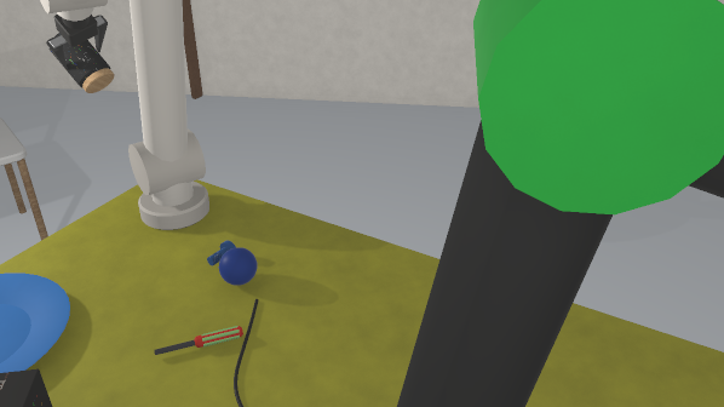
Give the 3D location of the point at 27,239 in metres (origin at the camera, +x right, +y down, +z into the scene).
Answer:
(-1.394, 0.147, 2.583)

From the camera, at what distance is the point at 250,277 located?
3.022ft

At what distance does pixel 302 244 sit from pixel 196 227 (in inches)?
7.58

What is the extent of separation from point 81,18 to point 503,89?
1104 mm

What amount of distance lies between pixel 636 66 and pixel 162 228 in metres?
0.943

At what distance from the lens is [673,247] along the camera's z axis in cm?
254.9

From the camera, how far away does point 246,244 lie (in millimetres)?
1027

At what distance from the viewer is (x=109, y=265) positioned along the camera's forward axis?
3.207 feet

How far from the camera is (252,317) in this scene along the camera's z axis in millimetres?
874

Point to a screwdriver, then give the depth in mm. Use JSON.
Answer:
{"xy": [206, 339], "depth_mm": 826}

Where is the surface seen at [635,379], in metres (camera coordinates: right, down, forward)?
(0.351, 0.226, 0.787)

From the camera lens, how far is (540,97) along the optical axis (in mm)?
239

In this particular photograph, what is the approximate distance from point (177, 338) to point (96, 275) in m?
0.207

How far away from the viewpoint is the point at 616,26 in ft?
0.722

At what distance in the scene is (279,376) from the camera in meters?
0.792
